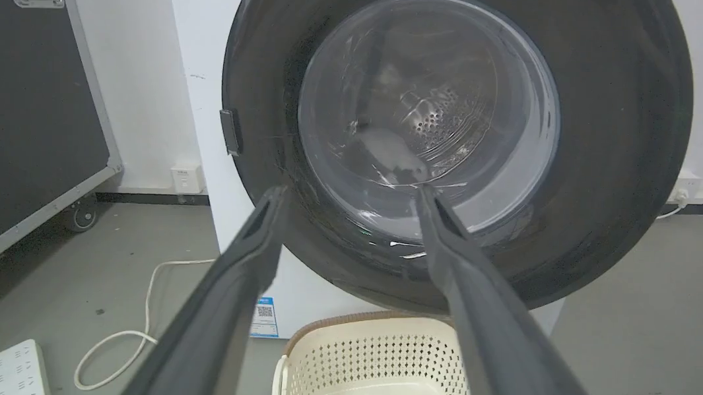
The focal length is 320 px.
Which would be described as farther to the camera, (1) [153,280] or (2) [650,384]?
(1) [153,280]

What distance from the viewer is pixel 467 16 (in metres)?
0.36

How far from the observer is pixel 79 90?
922 millimetres

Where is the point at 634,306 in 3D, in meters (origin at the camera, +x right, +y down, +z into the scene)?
(0.666, 0.260, 0.742)

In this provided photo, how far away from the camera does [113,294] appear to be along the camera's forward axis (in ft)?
2.68

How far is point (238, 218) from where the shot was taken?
518 mm

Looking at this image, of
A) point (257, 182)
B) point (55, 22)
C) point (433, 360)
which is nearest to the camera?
point (257, 182)

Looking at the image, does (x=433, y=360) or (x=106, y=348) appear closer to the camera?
(x=433, y=360)

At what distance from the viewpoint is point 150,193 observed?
1.18 meters

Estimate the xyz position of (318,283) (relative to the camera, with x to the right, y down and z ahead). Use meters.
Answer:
(-0.058, 0.152, 0.581)

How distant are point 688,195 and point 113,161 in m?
1.93

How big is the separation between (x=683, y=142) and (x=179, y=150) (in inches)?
47.70

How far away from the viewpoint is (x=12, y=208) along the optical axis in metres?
0.76

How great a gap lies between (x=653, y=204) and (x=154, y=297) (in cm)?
96.0

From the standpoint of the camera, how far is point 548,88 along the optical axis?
1.202 ft

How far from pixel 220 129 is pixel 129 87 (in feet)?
2.59

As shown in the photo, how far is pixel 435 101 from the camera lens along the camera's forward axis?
44.5cm
